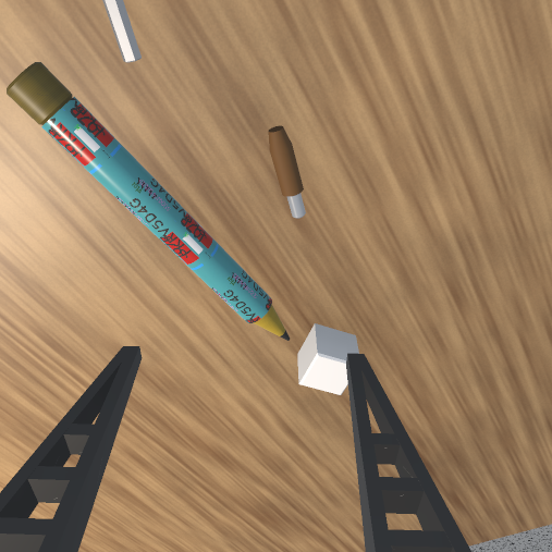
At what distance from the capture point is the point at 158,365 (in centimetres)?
25.2

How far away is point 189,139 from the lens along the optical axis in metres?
0.184

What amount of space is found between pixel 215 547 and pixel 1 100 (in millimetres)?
318

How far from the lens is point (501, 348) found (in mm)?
244

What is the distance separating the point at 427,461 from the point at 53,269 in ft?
0.768

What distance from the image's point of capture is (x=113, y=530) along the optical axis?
0.345 m

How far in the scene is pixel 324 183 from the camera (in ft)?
0.636

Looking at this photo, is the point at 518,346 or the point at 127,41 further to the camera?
the point at 518,346

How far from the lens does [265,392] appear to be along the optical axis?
26.3cm

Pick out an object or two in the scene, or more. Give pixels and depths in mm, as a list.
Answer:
- block (326, 359): 219 mm
- plug (286, 169): 181 mm
- marker (140, 193): 181 mm

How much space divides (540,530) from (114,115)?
8.433ft

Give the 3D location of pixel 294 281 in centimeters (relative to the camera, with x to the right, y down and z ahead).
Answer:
(0.8, 0.2, 22.1)

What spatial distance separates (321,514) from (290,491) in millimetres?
35

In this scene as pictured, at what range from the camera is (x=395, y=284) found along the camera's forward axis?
8.73 inches

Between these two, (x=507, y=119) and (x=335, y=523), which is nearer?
(x=507, y=119)

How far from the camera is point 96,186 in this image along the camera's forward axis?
0.195 m

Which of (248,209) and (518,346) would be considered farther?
(518,346)

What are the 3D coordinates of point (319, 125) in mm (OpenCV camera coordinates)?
(16, -54, 181)
